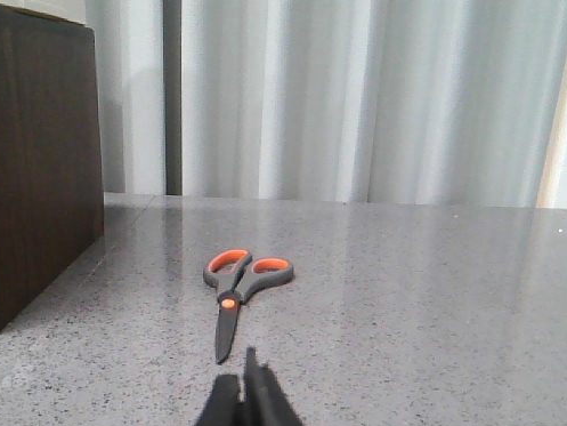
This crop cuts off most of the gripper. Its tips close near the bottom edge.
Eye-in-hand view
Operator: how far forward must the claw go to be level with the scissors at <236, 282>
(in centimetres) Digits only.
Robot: 33.8
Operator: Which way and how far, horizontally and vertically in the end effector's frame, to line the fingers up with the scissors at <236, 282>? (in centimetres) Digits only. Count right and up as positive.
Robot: (-0.6, -11.2)
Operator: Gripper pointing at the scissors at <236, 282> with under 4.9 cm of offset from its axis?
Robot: No
